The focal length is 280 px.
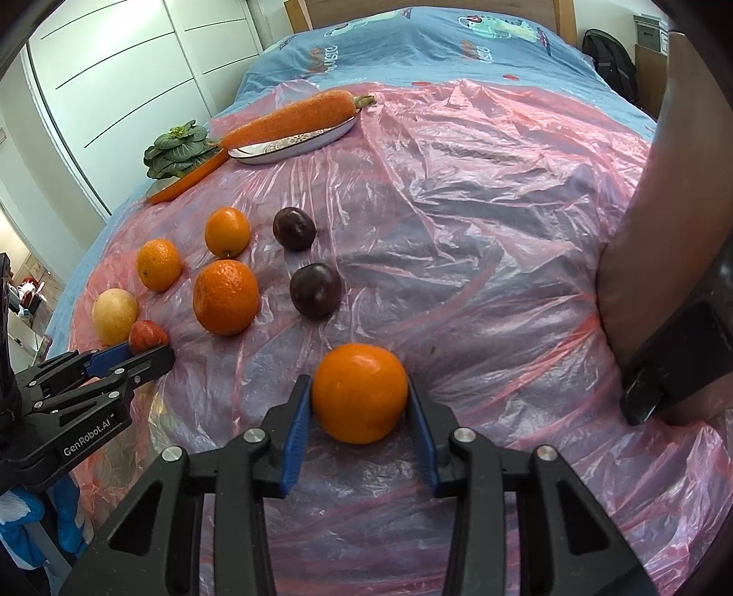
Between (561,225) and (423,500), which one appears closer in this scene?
(423,500)

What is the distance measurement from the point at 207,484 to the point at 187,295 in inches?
6.27

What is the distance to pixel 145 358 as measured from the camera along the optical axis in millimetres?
132

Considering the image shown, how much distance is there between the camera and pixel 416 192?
0.172m

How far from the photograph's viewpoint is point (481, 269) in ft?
0.438

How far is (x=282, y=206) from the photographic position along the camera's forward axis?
20.8 cm

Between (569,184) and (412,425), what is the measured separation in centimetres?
18.3

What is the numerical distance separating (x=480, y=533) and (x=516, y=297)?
0.107 m

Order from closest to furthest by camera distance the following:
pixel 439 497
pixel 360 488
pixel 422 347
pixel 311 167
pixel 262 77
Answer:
pixel 439 497, pixel 360 488, pixel 422 347, pixel 311 167, pixel 262 77

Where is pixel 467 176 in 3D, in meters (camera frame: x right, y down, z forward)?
(0.070, -0.084, 0.173)

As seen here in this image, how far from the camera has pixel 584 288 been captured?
0.121m

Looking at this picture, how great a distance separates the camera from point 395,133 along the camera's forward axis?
0.239m

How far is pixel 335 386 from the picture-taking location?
3.80 inches

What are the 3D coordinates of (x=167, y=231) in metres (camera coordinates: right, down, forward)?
(-0.207, -0.072, 0.238)

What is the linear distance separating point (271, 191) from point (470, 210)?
0.552 feet

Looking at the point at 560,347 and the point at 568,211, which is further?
the point at 568,211

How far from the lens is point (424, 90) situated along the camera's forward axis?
0.333m

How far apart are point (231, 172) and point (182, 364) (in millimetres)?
238

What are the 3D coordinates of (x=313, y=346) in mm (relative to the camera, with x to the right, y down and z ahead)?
(-25, 23, 133)

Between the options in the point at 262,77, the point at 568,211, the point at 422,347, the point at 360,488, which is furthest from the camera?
the point at 262,77

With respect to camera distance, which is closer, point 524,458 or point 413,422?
point 524,458

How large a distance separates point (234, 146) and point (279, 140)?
0.065 m

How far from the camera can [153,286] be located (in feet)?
0.606
